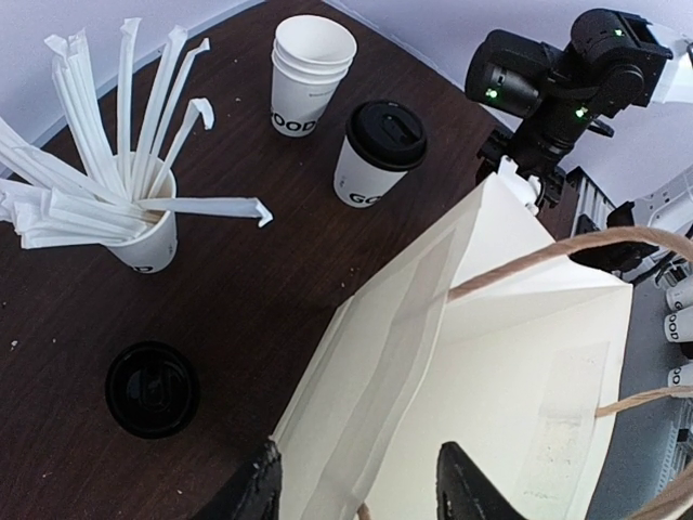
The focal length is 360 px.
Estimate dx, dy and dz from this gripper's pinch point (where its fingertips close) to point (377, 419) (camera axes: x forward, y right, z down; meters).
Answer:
(0.031, 0.006, 0.001)

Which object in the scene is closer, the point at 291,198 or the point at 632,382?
the point at 291,198

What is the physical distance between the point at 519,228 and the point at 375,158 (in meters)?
0.214

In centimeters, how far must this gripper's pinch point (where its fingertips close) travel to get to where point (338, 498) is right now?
3.5

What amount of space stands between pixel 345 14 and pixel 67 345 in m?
0.700

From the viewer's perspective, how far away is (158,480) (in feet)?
0.914

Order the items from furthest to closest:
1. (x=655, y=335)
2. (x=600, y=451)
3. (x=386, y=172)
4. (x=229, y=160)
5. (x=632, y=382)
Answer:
1. (x=655, y=335)
2. (x=632, y=382)
3. (x=229, y=160)
4. (x=386, y=172)
5. (x=600, y=451)

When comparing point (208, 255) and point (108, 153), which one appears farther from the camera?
point (208, 255)

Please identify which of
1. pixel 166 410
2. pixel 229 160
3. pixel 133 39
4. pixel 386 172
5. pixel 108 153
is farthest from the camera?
pixel 229 160

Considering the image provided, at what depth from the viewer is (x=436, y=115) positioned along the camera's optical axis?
55.1cm

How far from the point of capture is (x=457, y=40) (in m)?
0.580

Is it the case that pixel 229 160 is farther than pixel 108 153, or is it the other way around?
pixel 229 160

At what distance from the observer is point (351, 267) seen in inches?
16.37

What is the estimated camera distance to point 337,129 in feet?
1.563

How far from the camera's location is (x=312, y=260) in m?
0.404

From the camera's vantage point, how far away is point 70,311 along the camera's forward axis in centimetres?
30.0

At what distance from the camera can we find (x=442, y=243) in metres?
0.168

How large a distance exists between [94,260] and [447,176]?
1.552 feet

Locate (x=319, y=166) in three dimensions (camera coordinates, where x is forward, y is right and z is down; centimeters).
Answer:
(44.8, -4.6, -13.2)

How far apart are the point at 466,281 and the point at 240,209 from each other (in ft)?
0.367

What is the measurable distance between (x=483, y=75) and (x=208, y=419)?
399 mm

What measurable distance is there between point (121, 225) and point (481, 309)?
0.236m

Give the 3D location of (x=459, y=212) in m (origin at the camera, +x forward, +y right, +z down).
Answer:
(0.166, 0.049, -0.027)

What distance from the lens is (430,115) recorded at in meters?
0.546

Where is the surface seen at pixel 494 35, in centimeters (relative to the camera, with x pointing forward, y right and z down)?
(24.6, 11.5, -19.6)

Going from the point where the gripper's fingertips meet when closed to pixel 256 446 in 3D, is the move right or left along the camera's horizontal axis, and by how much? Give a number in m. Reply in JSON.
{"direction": "left", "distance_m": 0.100}

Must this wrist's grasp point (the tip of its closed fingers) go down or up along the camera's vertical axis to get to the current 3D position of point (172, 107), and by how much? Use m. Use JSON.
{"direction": "up", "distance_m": 0.170}
